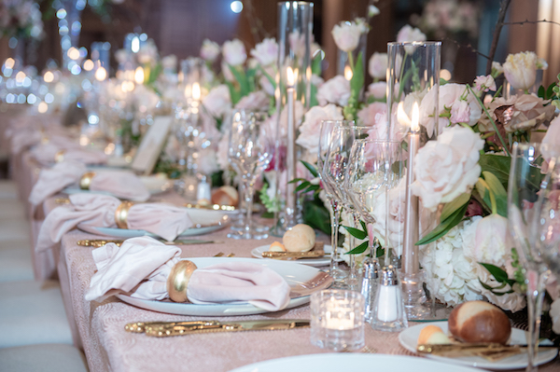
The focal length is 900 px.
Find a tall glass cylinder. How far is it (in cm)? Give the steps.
Position in the image: (415, 133)
Edges: (413, 42), (415, 318)
Size in the image = sqrt((415 - 413)**2 + (318 - 42)**2) = 276 px
True size ~ 36.2 cm
Depth = focal length * true size / size in the image = 900 * 36.2 / 276 = 118.0 cm
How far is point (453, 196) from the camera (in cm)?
106.7
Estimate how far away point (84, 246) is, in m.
1.435
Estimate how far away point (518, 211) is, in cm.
91.8
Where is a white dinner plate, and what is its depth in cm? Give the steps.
Position in the image: (236, 308)
Edges: (120, 298), (329, 280)
Size in the image = sqrt((329 - 120)**2 + (298 - 280)**2) = 210 px
True size ~ 25.6 cm
Depth = focal length * true size / size in the image = 900 * 25.6 / 210 = 109.7 cm
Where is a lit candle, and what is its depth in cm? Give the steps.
Position in the image: (411, 199)
Edges: (409, 274), (414, 103)
Size in the image = sqrt((414 - 409)**2 + (274 - 103)**2) = 171 px
True size ~ 22.3 cm
Depth = focal length * true size / size in the image = 900 * 22.3 / 171 = 117.4 cm
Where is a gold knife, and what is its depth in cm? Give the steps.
Position in the image: (212, 326)
Edges: (124, 328), (309, 323)
Size in the image = sqrt((309 - 124)**2 + (328 - 323)**2) = 185 px
True size ~ 21.6 cm
Depth = focal length * true size / size in the image = 900 * 21.6 / 185 = 105.1 cm
